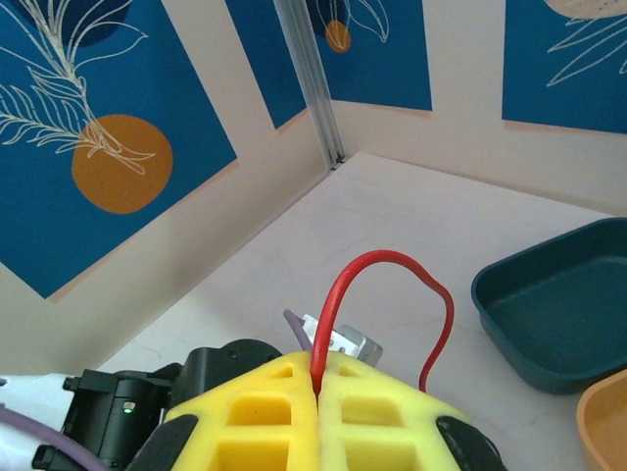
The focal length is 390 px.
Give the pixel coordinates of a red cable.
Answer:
(382, 254)

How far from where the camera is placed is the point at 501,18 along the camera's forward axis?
514mm

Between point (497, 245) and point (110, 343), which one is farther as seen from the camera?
point (110, 343)

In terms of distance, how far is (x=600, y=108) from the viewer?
19.75 inches

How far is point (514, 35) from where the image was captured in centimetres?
51.7

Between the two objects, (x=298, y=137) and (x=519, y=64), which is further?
(x=298, y=137)

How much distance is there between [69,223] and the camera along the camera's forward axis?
0.59 metres

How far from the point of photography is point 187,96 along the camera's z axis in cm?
66.4

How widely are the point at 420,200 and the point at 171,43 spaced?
0.50 m

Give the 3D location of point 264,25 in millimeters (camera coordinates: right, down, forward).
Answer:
(-89, -395, 719)

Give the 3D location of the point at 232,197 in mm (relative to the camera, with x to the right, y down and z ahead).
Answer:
(-162, -78, 793)

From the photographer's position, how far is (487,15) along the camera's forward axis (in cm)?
52.4

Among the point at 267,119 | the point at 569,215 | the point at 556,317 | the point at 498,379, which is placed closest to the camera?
the point at 498,379

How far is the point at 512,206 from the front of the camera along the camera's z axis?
63.8cm

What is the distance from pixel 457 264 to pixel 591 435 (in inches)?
10.38

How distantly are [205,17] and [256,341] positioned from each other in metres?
0.60

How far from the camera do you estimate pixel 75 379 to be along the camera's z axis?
260 mm

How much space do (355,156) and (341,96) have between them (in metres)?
0.14
